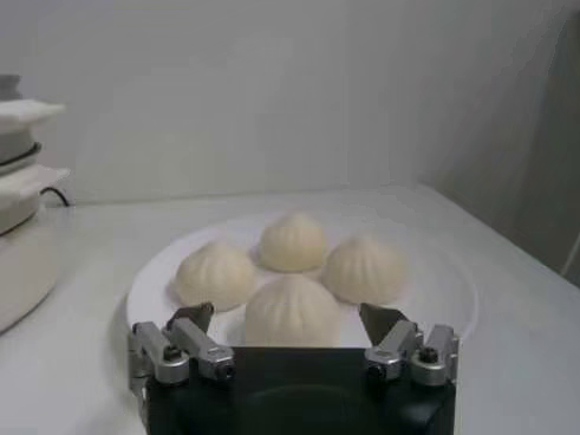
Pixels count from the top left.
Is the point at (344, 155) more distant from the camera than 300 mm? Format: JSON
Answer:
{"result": true}
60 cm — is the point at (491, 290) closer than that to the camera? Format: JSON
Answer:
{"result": true}
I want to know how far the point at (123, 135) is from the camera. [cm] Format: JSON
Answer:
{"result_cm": 63.0}
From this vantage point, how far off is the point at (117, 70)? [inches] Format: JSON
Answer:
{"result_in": 23.5}
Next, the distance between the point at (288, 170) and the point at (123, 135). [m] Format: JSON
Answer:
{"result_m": 0.284}
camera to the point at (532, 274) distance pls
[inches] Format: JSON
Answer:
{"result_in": 16.7}
